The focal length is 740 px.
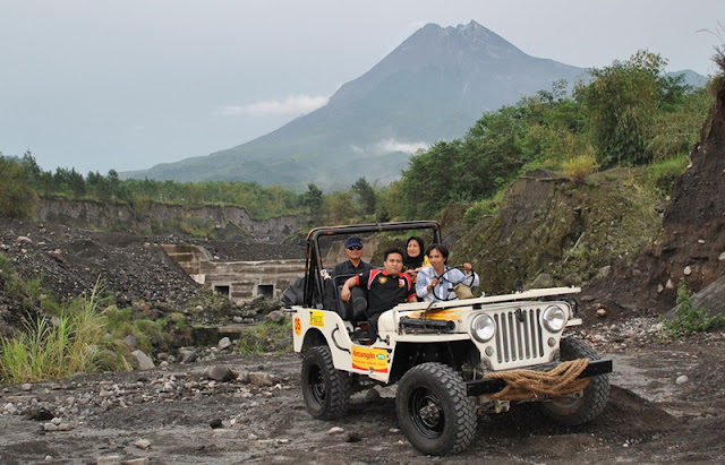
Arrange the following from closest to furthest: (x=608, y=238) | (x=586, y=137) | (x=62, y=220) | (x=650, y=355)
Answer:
(x=650, y=355) → (x=608, y=238) → (x=586, y=137) → (x=62, y=220)

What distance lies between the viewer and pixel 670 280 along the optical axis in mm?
14039

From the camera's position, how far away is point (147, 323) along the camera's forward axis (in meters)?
22.3

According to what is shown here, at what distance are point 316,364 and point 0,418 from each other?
13.3 ft

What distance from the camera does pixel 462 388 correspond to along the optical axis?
5727 millimetres

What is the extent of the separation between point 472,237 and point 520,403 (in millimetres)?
16714

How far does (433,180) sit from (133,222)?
46.1 meters

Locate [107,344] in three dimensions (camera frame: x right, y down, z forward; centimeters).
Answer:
(-547, 240, 1588)

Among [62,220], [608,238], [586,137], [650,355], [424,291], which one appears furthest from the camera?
[62,220]

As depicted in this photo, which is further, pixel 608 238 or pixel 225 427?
pixel 608 238

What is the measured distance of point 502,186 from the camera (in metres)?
35.2

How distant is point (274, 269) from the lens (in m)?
39.4

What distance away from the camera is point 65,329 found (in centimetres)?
1326

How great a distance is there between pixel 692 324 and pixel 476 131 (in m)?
37.5

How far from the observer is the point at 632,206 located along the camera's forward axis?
1819 cm

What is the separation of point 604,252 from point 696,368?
8885 mm

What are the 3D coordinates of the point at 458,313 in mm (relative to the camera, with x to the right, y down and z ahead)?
(782, 666, 6055)

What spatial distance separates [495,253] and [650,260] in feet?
21.8

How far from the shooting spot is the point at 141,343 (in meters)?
19.7

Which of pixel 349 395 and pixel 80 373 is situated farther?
pixel 80 373

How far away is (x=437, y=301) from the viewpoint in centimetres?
636

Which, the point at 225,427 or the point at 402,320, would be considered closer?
the point at 402,320

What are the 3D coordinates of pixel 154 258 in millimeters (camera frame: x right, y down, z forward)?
(-11036, 1383, 39344)
